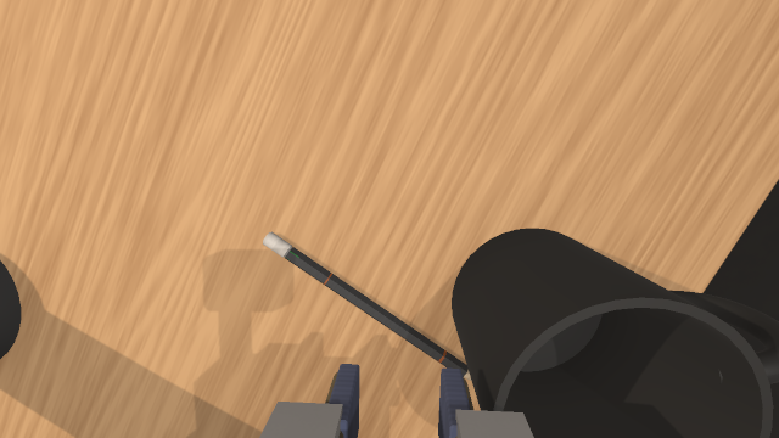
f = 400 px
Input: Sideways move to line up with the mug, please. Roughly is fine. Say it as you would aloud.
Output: ten centimetres to the right
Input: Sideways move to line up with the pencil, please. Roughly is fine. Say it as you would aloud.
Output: two centimetres to the left
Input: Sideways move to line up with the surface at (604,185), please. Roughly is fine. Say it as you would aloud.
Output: ten centimetres to the right
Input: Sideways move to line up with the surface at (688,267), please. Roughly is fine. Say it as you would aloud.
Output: fifteen centimetres to the right
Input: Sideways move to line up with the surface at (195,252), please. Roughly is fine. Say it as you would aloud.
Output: eleven centimetres to the left
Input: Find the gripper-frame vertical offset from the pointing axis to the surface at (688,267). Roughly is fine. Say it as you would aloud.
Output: two centimetres up
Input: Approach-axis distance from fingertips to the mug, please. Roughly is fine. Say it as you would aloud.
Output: seven centimetres
